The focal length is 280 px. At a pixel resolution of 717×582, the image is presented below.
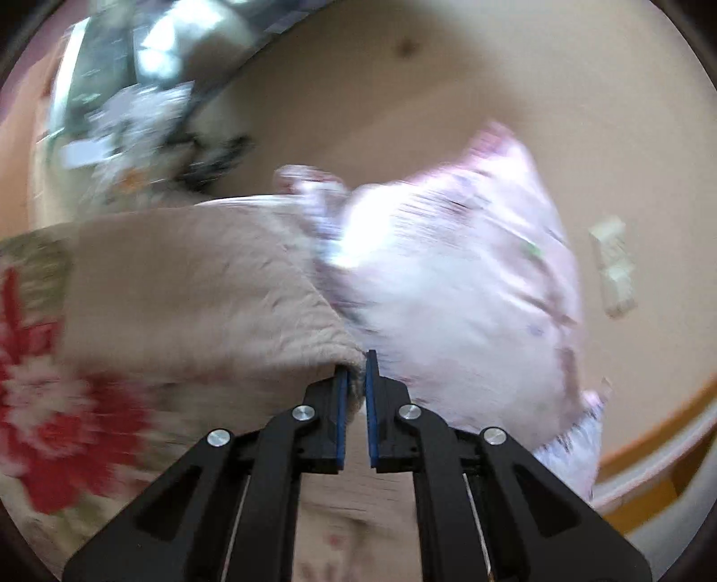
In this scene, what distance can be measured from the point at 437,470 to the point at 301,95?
56.4 centimetres

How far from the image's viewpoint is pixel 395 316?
32.4cm

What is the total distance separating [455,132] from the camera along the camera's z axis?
1.222 feet

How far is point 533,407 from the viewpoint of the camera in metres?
0.32

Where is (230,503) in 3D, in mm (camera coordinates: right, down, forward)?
(-33, 55, 51)

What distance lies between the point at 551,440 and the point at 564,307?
315 mm

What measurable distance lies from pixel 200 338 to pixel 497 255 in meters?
0.32

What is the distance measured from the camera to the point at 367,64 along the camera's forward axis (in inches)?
14.31

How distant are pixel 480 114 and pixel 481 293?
0.974 feet

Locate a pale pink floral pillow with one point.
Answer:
(452, 278)

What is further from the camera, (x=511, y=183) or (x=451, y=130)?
(x=451, y=130)

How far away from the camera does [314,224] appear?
1.150 ft

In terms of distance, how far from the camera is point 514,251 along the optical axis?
30.5cm

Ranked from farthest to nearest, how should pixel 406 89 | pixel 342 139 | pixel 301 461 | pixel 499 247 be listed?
pixel 342 139 → pixel 406 89 → pixel 499 247 → pixel 301 461

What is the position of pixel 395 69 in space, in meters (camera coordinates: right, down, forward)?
(0.066, -0.384, 0.354)

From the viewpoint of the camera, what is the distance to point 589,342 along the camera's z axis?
0.40 metres

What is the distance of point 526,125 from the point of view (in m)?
0.33

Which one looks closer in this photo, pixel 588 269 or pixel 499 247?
pixel 499 247

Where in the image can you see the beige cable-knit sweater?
(188, 287)
